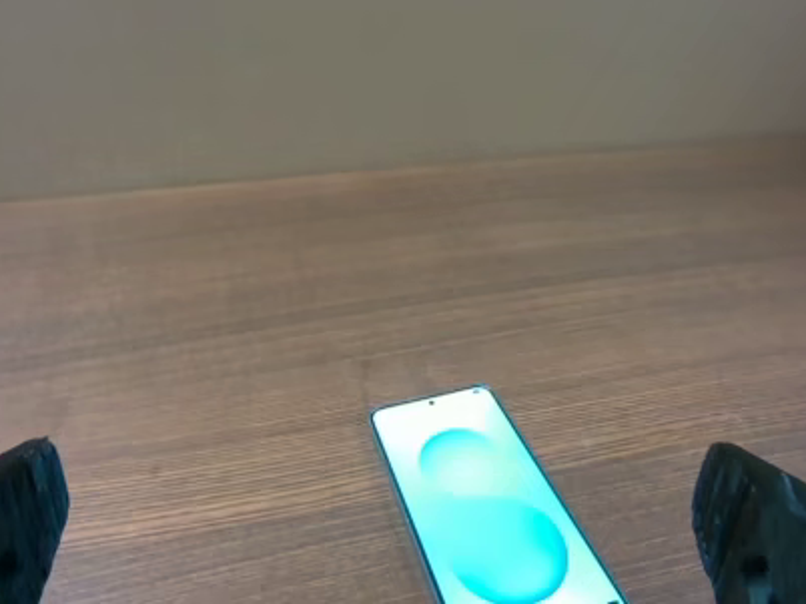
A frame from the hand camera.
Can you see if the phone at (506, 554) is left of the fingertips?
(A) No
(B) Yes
(A) No
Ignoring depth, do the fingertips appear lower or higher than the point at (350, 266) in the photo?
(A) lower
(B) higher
(A) lower
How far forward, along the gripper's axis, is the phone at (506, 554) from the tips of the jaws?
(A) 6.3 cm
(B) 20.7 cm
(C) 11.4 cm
(C) 11.4 cm
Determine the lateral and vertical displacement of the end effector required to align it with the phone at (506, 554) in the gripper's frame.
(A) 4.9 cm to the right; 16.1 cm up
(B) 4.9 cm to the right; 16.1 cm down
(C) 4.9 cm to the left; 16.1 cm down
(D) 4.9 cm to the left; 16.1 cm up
(B) 4.9 cm to the right; 16.1 cm down
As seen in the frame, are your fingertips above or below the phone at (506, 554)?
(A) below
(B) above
(B) above
